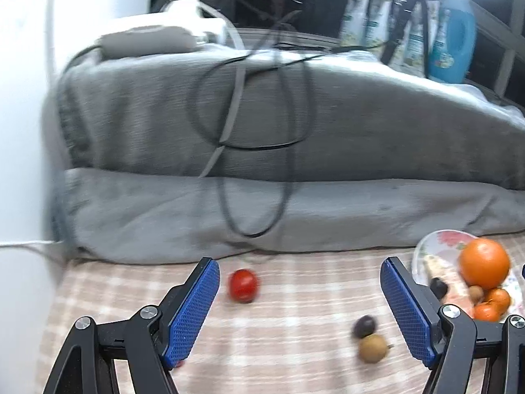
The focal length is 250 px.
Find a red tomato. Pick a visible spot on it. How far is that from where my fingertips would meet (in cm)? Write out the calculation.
Where the fingertips would meet: pixel (299, 259), depth ≈ 13.1 cm
Red tomato: pixel (243, 285), depth ≈ 22.5 cm
Ahead = object depth − fingertip depth = 22.5 − 13.1 = 9.4 cm
Right of the fingertips ≈ -5.3 cm
Down from the fingertips ≈ 5.2 cm
Total distance = √(ahead² + right² + down²) = √(9.4² + (-5.3)² + 5.2²) = 12.0 cm
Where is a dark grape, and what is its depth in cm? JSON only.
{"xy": [365, 326], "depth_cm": 20.8}
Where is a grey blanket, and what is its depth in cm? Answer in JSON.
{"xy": [305, 134], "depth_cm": 26.5}
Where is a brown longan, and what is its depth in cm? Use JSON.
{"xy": [373, 348], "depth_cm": 18.6}
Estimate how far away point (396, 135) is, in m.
0.28
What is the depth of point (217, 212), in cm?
25.6
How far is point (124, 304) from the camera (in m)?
0.20
